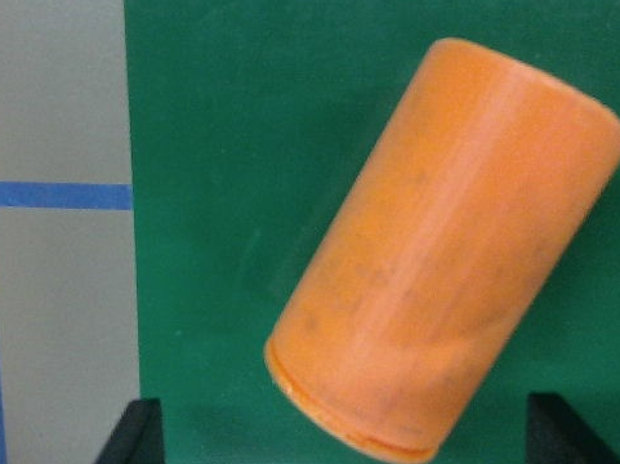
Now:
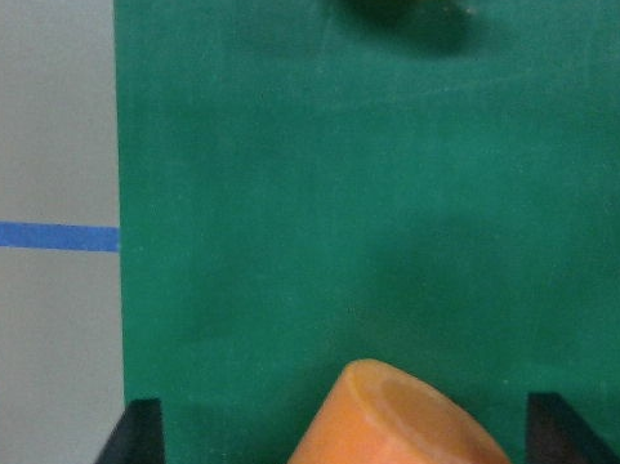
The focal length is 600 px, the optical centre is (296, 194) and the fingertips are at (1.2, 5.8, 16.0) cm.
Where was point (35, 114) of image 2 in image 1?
[44, 72]
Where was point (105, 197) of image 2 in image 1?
[116, 154]
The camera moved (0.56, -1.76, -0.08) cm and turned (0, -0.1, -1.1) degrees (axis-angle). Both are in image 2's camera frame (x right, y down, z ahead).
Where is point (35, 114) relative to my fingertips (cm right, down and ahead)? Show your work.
In image 1: (44, 72)
Lens distortion: small
Without the rotation = (44, 72) rotated by (0, 0.1, 1.1) degrees = (48, 67)
Disparity in y = 67 - 114 = -47 px
Pixels from centre = 67 - 194 = -127 px
Depth = (focal length * move down - pixels from centre * move ahead) / disparity = (600 * (-1.76) - (-127) * (-0.08)) / (-47) = (-1056 - 10.16) / (-47) = -1066.16 / (-47) = 22.7 cm
Right of the camera = (x - centre x) * depth / focal length = (35 - 296) * 22.7 / 600 = -9.9 cm
Down from the camera = (y - centre y) * depth / focal length = (114 - 194) * 22.7 / 600 = -3.0 cm
Offset = (right, down, depth) - fingertips = (-9.9, -3.0, 22.7) - (1.2, 5.8, 16.0) = (-11.1, -8.8, 6.7) cm
Between the fingers? no
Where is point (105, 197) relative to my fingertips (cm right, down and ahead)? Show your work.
In image 1: (116, 154)
Lens distortion: small
Without the rotation = (116, 154) rotated by (0, 0.1, 1.1) degrees = (118, 151)
Disparity in y = 151 - 197 = -46 px
Pixels from centre = 151 - 194 = -43 px
Depth = (focal length * move down - pixels from centre * move ahead) / disparity = (600 * (-1.76) - (-43) * (-0.08)) / (-46) = (-1056 - 3.44) / (-46) = -1059.44 / (-46) = 23.0 cm
Right of the camera = (x - centre x) * depth / focal length = (105 - 296) * 23.0 / 600 = -7.3 cm
Down from the camera = (y - centre y) * depth / focal length = (197 - 194) * 23.0 / 600 = 0.1 cm
Offset = (right, down, depth) - fingertips = (-7.3, 0.1, 23.0) - (1.2, 5.8, 16.0) = (-8.5, -5.7, 7.0) cm
Between the fingers? no
